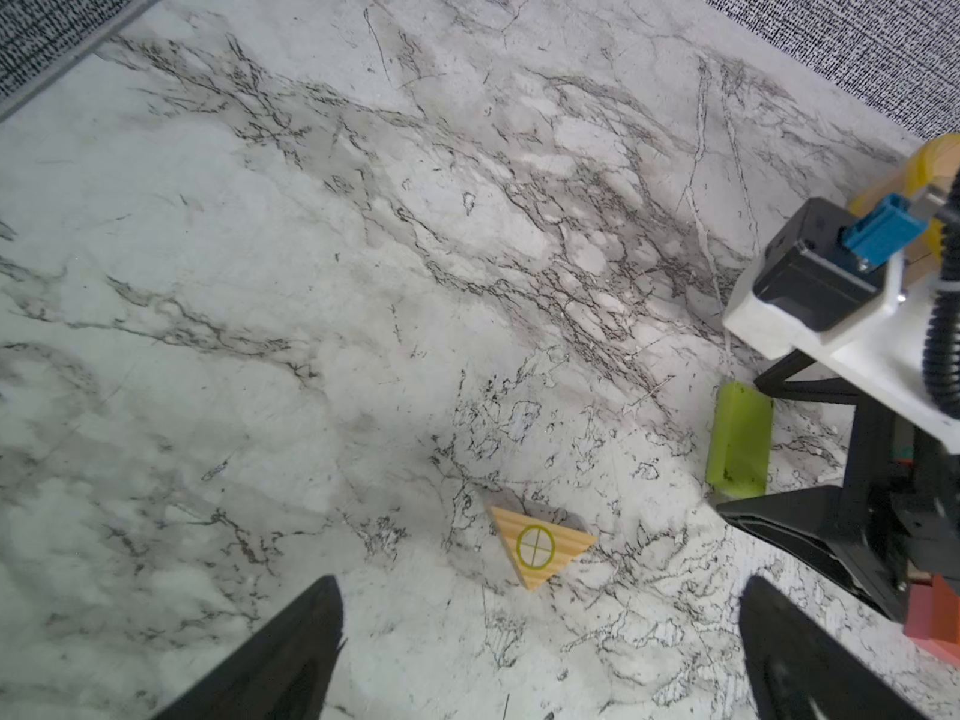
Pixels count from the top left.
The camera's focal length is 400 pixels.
Would a coin placed midway between the tan triangle block at (543, 546) and the lime green block at (735, 466) be on the right of the lime green block at (735, 466) in the photo?
1) no
2) yes
1) no
Which way does the tan triangle block at (543, 546) slide in the picture if it's pulled toward the lime green block at (735, 466), right or left?
1) left
2) right
2) right
